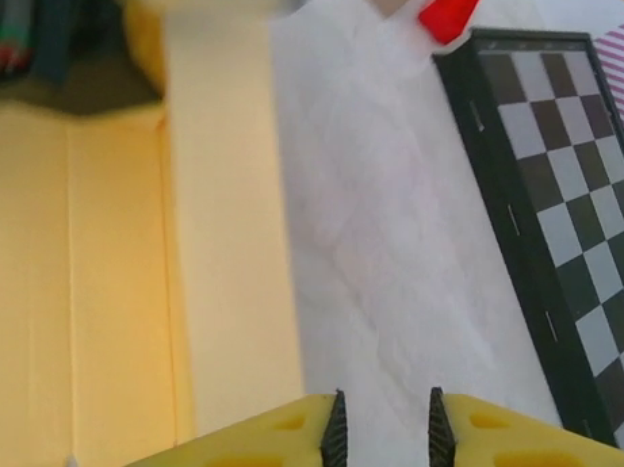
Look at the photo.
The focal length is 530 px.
**Question:** If the gripper must avoid moving toward the red block at pixel (451, 3), should it shift left or right in the camera image? Answer in JSON.
**Answer:** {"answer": "left"}

**Question:** From the wrist camera's view, which side of the red block at pixel (451, 3) faces away from the gripper: left or right? Answer in JSON.
**Answer:** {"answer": "right"}

